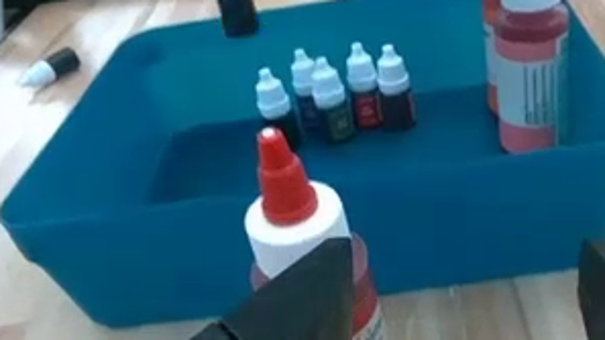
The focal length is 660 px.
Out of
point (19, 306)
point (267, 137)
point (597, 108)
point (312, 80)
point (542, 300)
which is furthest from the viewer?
point (312, 80)

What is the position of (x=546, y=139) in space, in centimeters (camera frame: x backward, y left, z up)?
(-32.1, -12.4, 1.5)

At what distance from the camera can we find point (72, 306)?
330 mm

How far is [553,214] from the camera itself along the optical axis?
0.246m

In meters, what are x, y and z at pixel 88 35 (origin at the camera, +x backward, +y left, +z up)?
(-0.635, 0.192, 0.123)

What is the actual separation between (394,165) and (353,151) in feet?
0.095

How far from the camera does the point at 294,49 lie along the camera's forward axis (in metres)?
0.402

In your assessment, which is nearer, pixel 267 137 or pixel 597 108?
pixel 267 137

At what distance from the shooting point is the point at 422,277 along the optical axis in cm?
27.2

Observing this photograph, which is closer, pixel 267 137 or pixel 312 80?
pixel 267 137

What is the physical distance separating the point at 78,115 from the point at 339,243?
0.845 feet

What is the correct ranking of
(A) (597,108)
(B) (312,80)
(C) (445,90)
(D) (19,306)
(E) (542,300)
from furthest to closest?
1. (C) (445,90)
2. (B) (312,80)
3. (D) (19,306)
4. (A) (597,108)
5. (E) (542,300)

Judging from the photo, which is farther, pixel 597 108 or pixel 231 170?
pixel 231 170

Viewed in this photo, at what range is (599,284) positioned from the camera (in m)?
0.092

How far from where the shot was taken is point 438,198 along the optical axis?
0.790 ft

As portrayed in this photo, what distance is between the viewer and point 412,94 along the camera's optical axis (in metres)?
0.374

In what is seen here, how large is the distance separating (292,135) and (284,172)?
208mm

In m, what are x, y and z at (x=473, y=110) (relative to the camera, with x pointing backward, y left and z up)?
(-0.385, -0.103, 0.035)

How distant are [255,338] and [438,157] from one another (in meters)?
0.296

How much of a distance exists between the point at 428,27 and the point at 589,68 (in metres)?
0.116

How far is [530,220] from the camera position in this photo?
0.248 meters

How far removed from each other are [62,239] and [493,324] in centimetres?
16.7

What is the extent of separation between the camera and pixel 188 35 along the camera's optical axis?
404 millimetres
